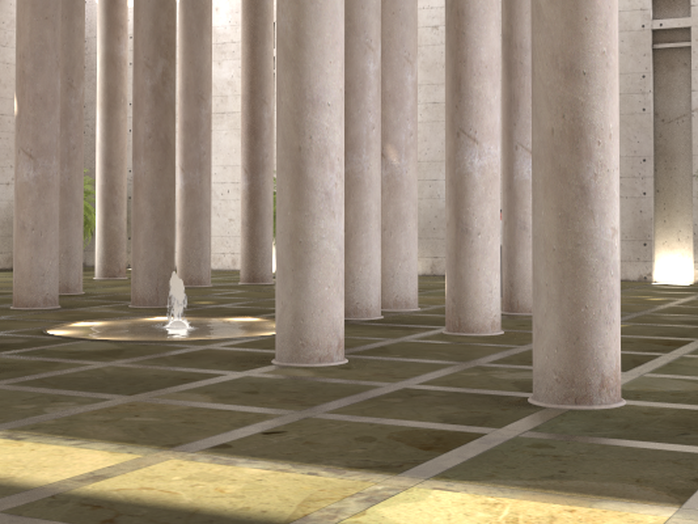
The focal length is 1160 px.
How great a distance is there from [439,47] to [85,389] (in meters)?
21.6

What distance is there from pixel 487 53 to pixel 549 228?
258 inches

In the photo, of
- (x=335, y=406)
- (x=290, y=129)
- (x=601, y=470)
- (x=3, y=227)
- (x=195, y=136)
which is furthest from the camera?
(x=3, y=227)

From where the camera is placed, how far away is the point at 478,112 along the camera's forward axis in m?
16.4

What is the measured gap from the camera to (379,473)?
7.82 meters

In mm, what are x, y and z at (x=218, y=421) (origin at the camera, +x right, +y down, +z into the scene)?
(-1083, 1312, 9815)

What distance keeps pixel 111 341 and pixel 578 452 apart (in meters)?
8.87

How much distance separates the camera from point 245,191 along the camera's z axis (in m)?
28.5

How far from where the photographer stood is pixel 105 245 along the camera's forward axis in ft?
101

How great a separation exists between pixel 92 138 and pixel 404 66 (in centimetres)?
1928

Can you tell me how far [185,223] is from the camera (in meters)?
27.5

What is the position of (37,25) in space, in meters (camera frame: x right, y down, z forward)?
(-5.66, -4.29, 21.04)

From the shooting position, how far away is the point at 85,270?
35.6 metres

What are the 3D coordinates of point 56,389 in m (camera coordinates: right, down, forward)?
(-2.85, 1.24, 11.61)

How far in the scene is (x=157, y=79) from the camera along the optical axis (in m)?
21.3

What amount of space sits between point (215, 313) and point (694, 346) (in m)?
8.53

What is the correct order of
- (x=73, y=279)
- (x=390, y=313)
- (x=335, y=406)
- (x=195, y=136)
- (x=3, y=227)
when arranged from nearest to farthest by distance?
1. (x=335, y=406)
2. (x=390, y=313)
3. (x=73, y=279)
4. (x=195, y=136)
5. (x=3, y=227)

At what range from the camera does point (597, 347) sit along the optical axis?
33.8ft

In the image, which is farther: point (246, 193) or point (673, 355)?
point (246, 193)

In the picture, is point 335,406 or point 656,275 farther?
point 656,275

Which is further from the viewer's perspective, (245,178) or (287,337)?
(245,178)

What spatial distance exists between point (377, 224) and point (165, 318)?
149 inches

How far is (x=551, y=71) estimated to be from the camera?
33.7ft
